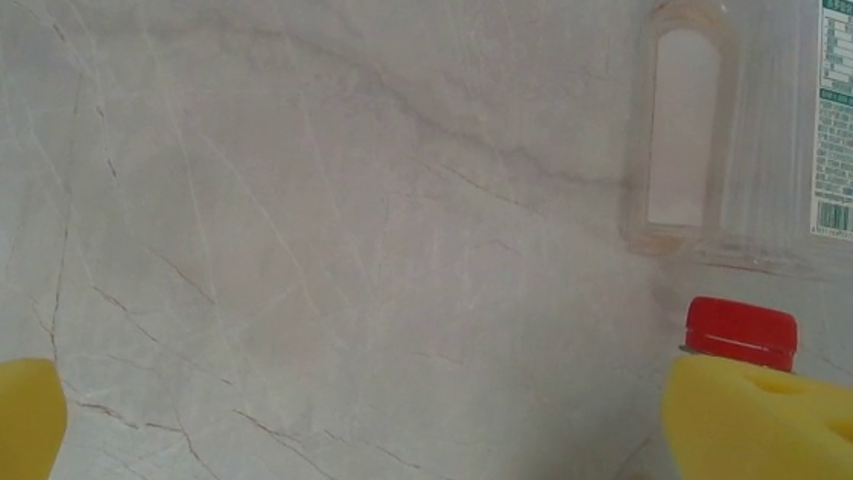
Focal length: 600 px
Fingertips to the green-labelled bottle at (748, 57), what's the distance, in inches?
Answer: 6.2
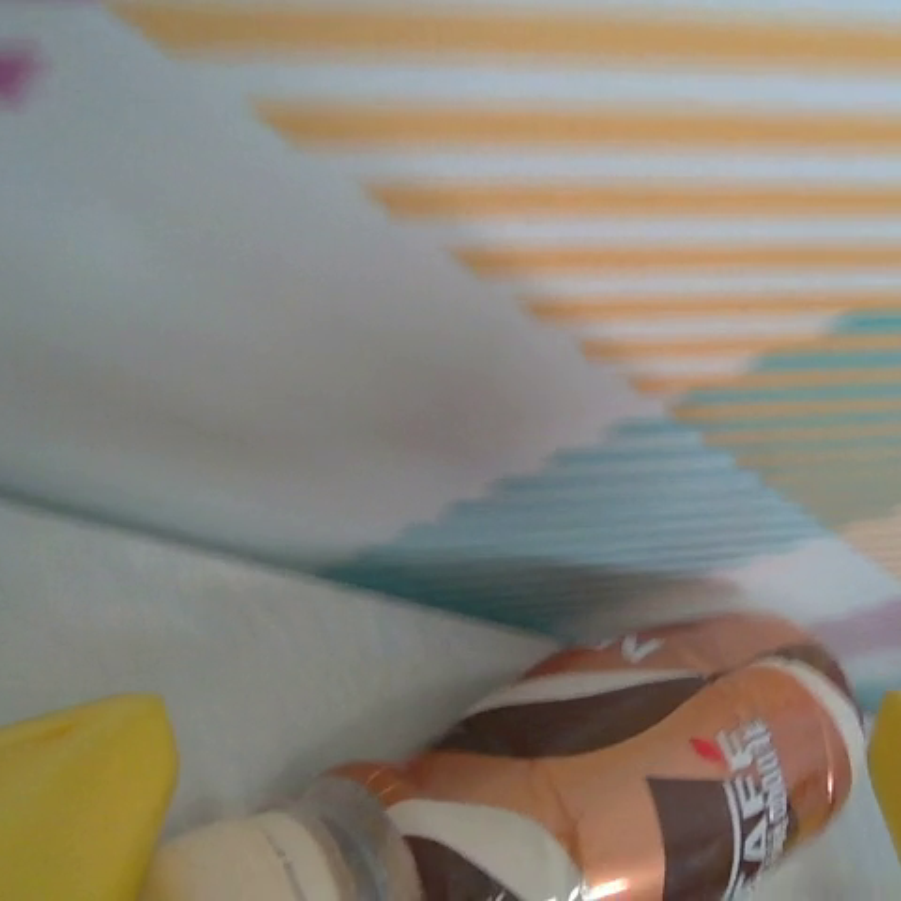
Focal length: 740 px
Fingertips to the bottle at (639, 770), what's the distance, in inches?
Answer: 1.8
